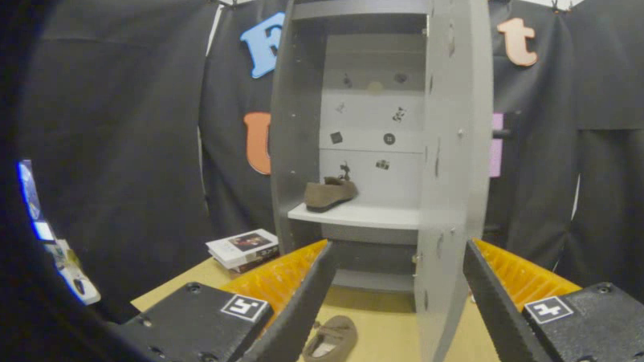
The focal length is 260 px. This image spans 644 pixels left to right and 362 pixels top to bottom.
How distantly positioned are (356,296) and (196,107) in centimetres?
117.1

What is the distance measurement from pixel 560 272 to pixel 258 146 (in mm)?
1454

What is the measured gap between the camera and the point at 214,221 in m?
1.313

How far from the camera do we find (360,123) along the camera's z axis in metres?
0.813

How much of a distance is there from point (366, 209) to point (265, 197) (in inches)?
23.97

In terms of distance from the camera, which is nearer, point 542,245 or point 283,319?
point 283,319

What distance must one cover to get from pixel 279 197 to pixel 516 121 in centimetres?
79.4

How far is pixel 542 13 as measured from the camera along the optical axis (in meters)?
0.533

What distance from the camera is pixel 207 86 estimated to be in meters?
1.183

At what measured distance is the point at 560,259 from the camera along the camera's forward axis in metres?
0.701

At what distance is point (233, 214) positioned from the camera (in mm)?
1269

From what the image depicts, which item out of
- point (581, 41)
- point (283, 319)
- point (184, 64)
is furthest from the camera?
point (184, 64)

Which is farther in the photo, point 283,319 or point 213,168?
point 213,168

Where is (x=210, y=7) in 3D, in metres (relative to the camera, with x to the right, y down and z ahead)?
(-0.703, -0.989, 1.027)

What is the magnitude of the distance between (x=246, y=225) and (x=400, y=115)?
3.087ft

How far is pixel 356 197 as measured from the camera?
848mm

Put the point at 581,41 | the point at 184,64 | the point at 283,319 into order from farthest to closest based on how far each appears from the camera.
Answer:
the point at 184,64 > the point at 581,41 > the point at 283,319

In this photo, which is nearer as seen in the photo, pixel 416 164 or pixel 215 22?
pixel 416 164

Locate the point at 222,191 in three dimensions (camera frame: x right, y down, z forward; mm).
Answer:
(-507, 71, 1259)

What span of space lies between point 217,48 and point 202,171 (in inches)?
28.41

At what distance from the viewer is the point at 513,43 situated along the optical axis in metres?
0.620

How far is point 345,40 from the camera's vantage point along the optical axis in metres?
0.777

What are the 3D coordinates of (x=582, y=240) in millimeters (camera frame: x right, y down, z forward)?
(931, 315, 602)
